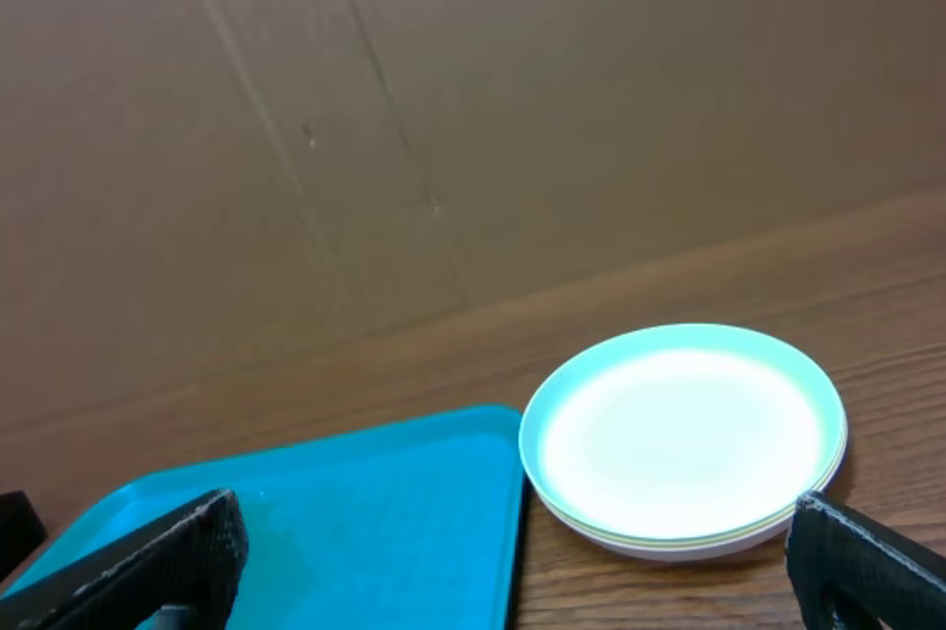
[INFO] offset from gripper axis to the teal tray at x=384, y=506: 3.6 inches left, 8.4 inches down
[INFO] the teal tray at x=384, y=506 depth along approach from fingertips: 9.0 inches
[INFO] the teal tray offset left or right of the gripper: 3.6 inches left
